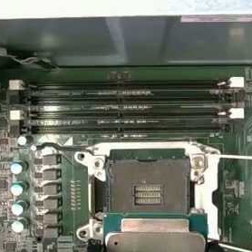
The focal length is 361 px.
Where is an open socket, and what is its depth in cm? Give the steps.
Position in the image: (147, 185)
Opposite edges: (104, 185), (192, 185)
Size in pixels = 192 − 104 = 88 px
True size ≈ 6.3 cm
Depth = focal length × true size ÷ size in pixels = 361 × 6.3 ÷ 88 = 25.8 cm
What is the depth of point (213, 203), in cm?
24.6
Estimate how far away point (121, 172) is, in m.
0.255
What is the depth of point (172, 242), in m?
0.153
